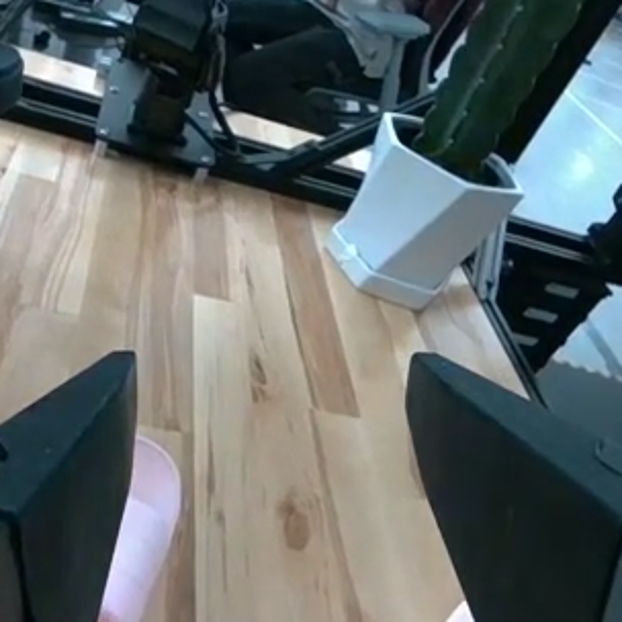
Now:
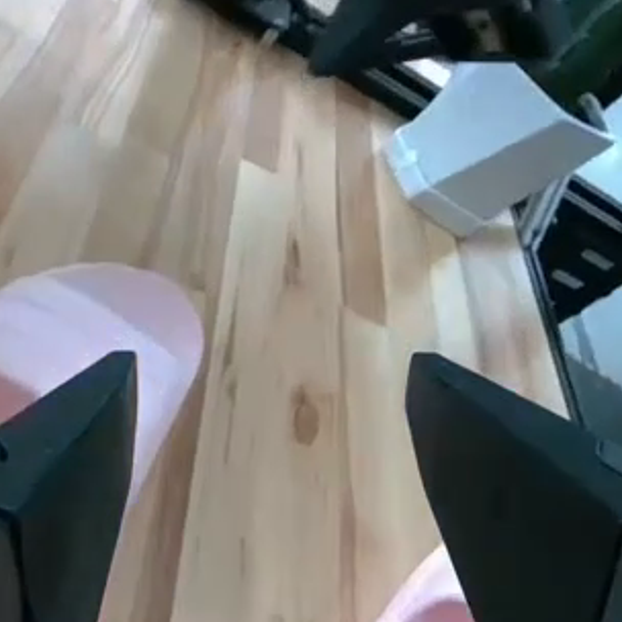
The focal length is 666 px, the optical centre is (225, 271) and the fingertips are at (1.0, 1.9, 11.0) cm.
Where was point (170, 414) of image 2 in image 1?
[162, 550]
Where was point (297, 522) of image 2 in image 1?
out of view
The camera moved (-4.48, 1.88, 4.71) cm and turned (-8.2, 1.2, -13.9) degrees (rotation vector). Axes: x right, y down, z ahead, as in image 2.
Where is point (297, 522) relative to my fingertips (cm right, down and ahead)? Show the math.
In image 1: out of view, so can't triangulate
Depth: about 34.5 cm
Right of the camera = (x - centre x) * depth / focal length = (297 - 225) * 34.5 / 666 = 3.7 cm
Down from the camera = (y - centre y) * depth / focal length = (522 - 271) * 34.5 / 666 = 13.0 cm
From the fingertips = (right, down, depth) - fingertips = (3.7, 13.0, 34.5) - (1.0, 1.9, 11.0) = (2.7, 11.1, 23.5) cm
Between the fingers? no
